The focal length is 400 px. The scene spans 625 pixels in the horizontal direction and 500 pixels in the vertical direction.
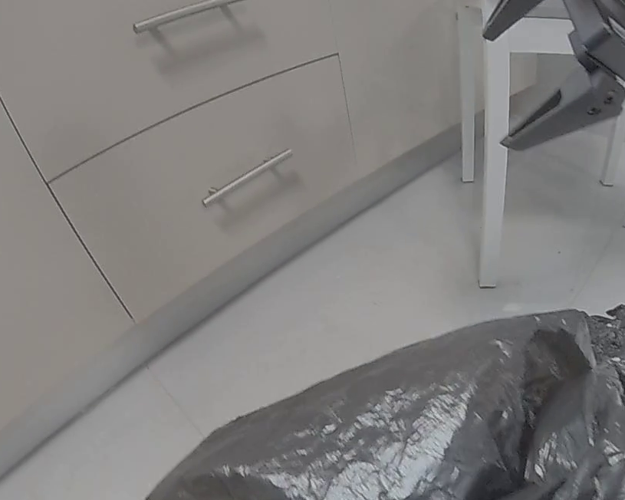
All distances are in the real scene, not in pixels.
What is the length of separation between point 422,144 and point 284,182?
396 millimetres

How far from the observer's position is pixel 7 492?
0.438 m

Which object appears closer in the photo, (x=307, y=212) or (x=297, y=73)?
(x=297, y=73)

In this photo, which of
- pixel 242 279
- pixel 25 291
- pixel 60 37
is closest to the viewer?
pixel 60 37

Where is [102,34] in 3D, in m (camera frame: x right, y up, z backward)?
(-0.223, 0.239, -0.386)

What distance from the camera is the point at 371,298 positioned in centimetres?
63.0

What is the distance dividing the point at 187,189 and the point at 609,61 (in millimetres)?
473

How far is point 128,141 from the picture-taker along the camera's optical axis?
44.7 centimetres

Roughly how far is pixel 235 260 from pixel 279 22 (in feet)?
1.201

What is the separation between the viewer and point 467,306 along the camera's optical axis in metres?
0.576

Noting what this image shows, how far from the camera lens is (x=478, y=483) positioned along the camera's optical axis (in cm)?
11.5

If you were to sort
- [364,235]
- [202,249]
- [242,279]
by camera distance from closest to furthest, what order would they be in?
[202,249] → [242,279] → [364,235]

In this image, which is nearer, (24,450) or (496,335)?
(496,335)

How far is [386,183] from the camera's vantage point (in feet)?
2.802

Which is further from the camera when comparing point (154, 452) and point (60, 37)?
point (154, 452)

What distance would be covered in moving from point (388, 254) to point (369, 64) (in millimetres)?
331

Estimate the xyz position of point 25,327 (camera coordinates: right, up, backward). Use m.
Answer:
(-0.347, -0.079, -0.412)

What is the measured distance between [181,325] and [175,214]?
0.691ft

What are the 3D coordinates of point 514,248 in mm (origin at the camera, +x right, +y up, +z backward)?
(361, 14, -666)

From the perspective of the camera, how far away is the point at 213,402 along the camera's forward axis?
518 mm

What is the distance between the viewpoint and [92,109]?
16.01 inches

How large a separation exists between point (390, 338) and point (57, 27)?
55.6cm

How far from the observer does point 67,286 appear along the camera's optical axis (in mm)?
439
